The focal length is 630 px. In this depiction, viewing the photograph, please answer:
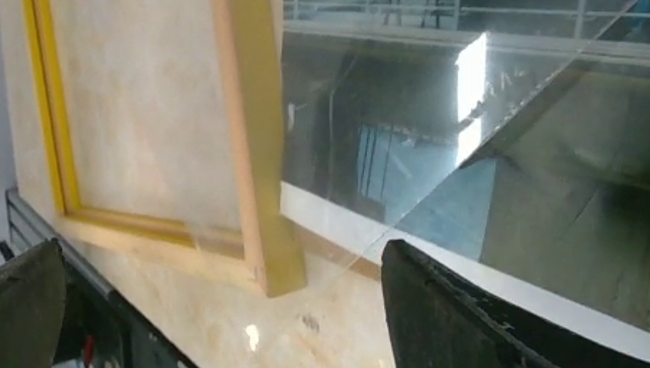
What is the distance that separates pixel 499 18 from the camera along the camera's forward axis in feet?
0.566

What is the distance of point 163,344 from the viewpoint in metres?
0.412

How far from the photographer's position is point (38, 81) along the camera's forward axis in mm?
503

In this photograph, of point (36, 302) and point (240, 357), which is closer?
point (36, 302)

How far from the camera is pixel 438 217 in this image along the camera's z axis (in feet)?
0.654

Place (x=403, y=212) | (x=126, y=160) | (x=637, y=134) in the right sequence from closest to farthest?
(x=637, y=134), (x=403, y=212), (x=126, y=160)

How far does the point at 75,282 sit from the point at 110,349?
0.274 feet

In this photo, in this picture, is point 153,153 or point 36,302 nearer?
point 36,302

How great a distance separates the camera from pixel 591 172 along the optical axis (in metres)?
0.161

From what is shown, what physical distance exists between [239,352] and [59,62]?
0.307 metres

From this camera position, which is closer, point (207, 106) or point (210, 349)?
point (207, 106)

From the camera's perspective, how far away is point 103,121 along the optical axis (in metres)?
0.435

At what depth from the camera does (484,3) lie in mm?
175

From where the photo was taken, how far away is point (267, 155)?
0.847 feet

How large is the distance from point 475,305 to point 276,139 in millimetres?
163

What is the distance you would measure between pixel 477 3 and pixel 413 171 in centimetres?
5.5

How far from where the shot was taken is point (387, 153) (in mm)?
212

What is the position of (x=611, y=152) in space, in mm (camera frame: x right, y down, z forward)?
(66, -8, 156)

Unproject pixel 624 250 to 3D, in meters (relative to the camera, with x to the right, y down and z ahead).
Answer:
(0.069, 0.015, 0.157)

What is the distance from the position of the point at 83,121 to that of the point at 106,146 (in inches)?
2.05

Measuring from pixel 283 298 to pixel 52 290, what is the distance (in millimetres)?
167

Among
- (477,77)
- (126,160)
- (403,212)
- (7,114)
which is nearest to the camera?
(477,77)

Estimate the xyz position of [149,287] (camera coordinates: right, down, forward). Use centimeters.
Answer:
(-12.0, 7.1, 41.5)
